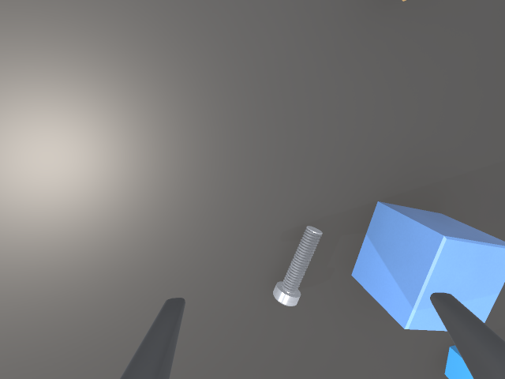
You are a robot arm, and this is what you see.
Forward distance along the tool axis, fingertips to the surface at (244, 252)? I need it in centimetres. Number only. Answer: 3.2
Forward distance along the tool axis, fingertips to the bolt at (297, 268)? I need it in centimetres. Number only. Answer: 2.8
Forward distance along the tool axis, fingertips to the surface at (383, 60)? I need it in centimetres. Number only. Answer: 5.9
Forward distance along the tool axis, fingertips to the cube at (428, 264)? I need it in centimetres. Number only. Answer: 1.1
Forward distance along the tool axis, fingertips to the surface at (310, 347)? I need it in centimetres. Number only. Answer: 3.1
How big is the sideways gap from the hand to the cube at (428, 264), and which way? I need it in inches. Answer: right 1.9
